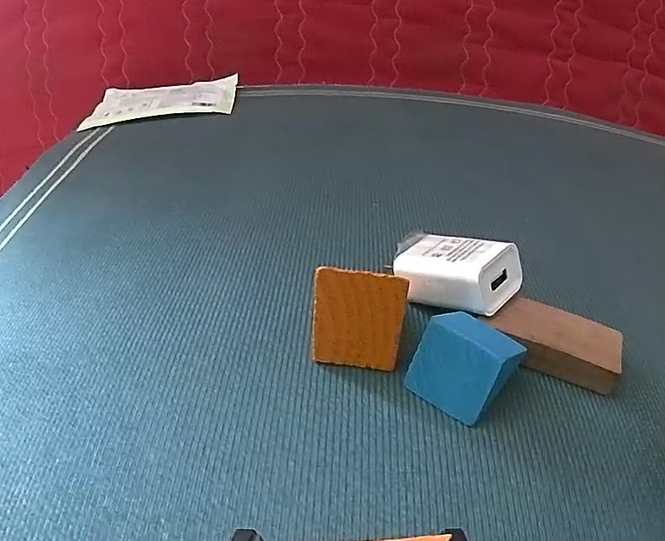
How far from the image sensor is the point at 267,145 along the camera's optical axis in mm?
377

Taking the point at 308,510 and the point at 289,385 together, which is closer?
the point at 308,510

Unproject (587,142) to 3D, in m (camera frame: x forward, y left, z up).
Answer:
(0.455, -0.240, 0.137)

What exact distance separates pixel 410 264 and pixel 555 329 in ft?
0.20

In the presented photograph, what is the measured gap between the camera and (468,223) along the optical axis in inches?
11.19

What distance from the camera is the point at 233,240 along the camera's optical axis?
259 mm

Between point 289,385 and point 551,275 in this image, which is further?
point 551,275

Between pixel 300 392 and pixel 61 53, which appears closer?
pixel 300 392

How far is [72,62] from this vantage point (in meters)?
0.53

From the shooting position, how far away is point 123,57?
53.6 cm

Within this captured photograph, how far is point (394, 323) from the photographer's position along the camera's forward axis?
170 millimetres

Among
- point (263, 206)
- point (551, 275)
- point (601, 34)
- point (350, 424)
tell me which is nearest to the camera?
point (350, 424)

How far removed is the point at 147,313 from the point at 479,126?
0.35m

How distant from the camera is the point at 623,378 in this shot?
0.610ft

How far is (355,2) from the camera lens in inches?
20.14

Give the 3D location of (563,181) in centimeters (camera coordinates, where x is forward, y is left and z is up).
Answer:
(36.0, -16.8, 7.4)

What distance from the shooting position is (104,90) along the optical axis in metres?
0.55

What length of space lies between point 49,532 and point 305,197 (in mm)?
223

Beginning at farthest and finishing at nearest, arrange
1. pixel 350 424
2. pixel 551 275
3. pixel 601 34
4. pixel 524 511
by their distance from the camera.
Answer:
pixel 601 34, pixel 551 275, pixel 350 424, pixel 524 511

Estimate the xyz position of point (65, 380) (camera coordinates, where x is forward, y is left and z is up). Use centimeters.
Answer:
(17.7, 10.2, -3.6)

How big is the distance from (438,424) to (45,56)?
2.021 feet

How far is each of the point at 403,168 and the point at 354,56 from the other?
258 millimetres

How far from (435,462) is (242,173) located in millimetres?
238
